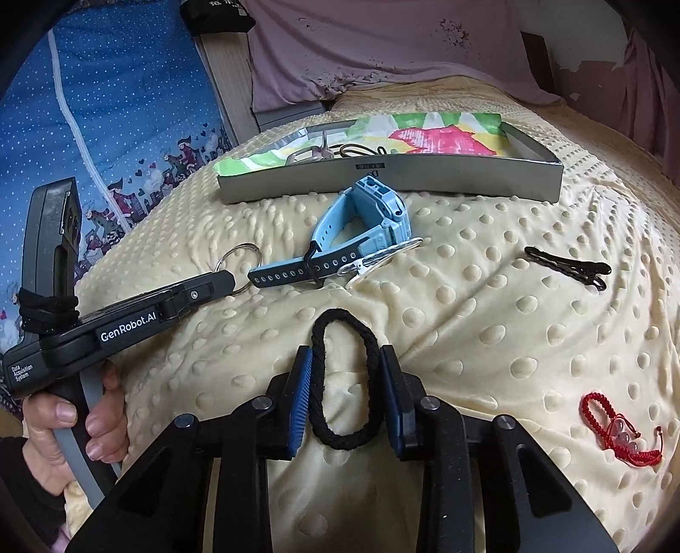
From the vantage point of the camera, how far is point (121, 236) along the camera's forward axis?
615 mm

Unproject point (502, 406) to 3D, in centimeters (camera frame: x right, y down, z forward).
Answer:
(5.6, 4.1, 7.1)

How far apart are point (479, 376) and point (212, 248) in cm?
21.3

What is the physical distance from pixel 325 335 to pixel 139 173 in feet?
3.16

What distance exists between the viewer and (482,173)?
0.16 m

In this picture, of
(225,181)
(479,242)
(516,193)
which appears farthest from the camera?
(225,181)

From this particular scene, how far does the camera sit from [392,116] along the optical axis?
0.36 metres

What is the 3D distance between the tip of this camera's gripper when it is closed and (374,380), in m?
0.03

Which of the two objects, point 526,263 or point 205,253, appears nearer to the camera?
point 526,263

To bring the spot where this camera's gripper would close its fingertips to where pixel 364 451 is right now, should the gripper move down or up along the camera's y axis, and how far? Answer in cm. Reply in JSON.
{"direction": "down", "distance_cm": 2.2}

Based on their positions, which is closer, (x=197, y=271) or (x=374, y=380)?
(x=374, y=380)

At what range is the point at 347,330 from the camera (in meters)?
0.12

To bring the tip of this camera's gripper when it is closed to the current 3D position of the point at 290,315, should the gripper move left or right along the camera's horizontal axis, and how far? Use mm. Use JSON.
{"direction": "left", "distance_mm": 29}

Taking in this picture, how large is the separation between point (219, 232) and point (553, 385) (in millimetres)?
261

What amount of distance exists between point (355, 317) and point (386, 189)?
0.08 m

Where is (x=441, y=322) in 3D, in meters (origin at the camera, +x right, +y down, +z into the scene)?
(0.045, 0.016, 0.110)

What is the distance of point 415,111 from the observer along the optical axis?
58.3 cm

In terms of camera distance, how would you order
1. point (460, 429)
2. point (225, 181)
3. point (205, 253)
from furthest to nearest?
point (225, 181), point (205, 253), point (460, 429)

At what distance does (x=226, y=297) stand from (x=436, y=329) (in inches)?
5.30

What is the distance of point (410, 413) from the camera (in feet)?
0.23

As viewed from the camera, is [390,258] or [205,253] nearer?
[390,258]

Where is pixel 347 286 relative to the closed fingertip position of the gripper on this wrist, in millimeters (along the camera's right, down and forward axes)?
(2, -37, 19)

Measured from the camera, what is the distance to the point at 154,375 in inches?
5.06

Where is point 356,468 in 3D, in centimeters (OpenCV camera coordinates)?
(0.5, 6.3, 7.5)

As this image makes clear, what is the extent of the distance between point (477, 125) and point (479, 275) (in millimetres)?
335

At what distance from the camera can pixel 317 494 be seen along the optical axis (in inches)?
2.76

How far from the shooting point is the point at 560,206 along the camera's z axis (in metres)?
0.15
